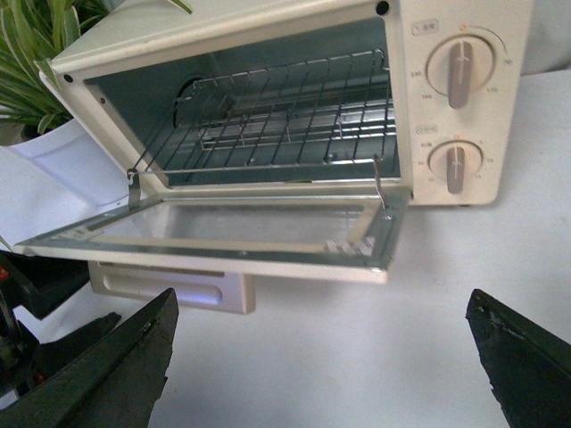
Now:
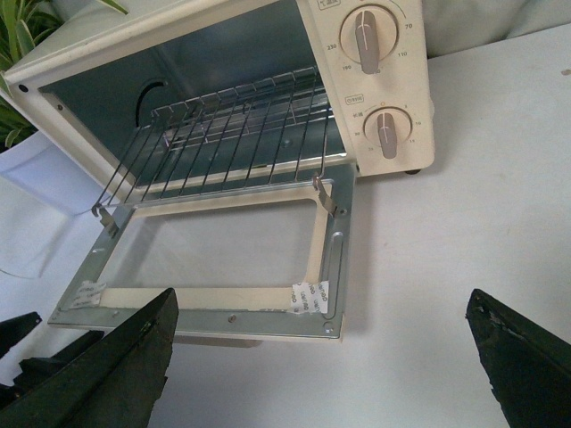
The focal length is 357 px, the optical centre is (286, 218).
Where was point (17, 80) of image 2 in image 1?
[64, 71]
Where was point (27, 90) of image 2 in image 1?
[71, 80]
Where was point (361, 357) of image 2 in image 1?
[407, 401]
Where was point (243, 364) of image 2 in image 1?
[277, 392]
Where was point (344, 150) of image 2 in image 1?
[399, 175]
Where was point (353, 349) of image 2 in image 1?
[398, 391]
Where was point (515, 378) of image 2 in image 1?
on the gripper
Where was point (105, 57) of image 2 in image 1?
[163, 56]
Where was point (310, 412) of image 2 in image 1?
out of view
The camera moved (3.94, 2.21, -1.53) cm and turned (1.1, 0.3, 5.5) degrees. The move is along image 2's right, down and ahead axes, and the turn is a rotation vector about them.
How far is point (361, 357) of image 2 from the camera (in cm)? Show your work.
Same point in image 1: (407, 401)
Lens distortion: small
Without the rotation = (407, 401) rotated by (-1.1, -0.3, -5.5) degrees = (424, 397)
Shift in x = 424 - 361 = 63 px
Pixels from centre = 424 - 286 = 138 px
Depth = (focal length * move right - pixels from centre * move ahead) / shift = (357 * 3.94 - 138 * (-1.53)) / 63 = (1406.58 - (-211.14)) / 63 = 1617.72 / 63 = 25.7 cm
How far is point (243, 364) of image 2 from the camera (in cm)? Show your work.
Same point in image 1: (277, 392)
Lens distortion: small
Without the rotation = (277, 392) rotated by (-1.1, -0.3, -5.5) degrees = (292, 401)
Shift in x = 292 - 243 = 49 px
Pixels from centre = 292 - 286 = 6 px
Depth = (focal length * move right - pixels from centre * move ahead) / shift = (357 * 3.94 - 6 * (-1.53)) / 49 = (1406.58 - (-9.18)) / 49 = 1415.76 / 49 = 28.9 cm
